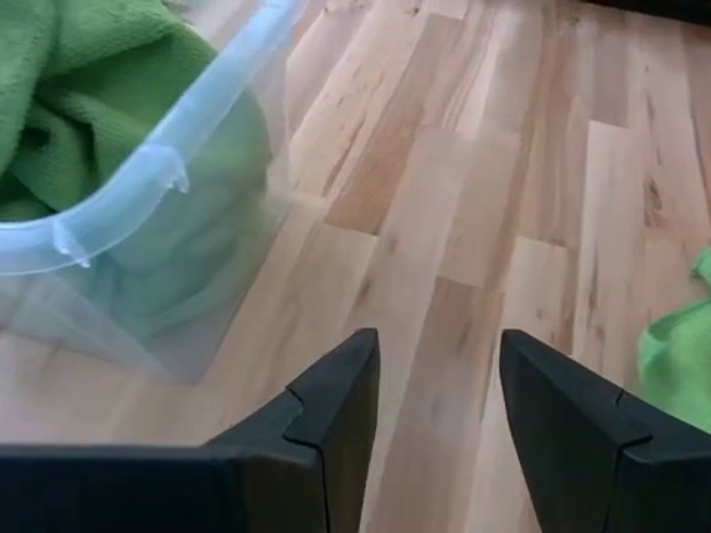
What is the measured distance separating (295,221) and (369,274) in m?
0.065

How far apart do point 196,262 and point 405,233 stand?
0.136 metres

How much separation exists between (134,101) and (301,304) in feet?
0.444

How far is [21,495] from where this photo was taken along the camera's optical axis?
0.038 m

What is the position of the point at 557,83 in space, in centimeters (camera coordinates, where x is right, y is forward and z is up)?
(18.2, 41.5, 16.4)

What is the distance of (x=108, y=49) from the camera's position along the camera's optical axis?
21.8cm

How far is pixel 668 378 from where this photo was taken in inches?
9.73

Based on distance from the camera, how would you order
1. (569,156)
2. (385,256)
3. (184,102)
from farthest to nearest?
(569,156) > (385,256) > (184,102)

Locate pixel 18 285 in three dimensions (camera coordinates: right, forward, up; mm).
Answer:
(-132, 201, -7)

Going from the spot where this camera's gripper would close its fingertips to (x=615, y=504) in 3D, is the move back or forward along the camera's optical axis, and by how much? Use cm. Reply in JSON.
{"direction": "back", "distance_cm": 5.0}

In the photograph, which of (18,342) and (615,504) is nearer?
(615,504)

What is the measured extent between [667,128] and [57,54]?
0.423m

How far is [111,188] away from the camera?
14.2 centimetres

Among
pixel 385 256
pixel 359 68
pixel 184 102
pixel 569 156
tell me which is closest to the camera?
pixel 184 102

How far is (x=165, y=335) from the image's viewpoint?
10.27 inches

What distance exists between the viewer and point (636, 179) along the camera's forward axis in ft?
1.141

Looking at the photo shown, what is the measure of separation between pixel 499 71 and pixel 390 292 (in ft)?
0.841

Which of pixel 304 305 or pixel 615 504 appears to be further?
pixel 304 305

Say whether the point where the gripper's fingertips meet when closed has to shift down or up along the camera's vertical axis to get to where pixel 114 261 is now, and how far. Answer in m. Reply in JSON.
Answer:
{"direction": "up", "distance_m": 0.022}

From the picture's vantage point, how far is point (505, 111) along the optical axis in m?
0.392

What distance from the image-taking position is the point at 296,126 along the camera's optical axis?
382mm

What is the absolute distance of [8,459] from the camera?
1.46 inches

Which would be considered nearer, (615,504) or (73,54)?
(615,504)

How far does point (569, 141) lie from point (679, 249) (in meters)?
0.120

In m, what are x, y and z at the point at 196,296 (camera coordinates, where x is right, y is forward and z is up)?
(-0.083, 0.262, -0.016)

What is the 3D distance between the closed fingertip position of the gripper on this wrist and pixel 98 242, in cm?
9.9

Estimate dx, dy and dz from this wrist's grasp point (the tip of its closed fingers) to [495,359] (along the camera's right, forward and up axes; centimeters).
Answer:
(6.0, 16.1, -3.3)
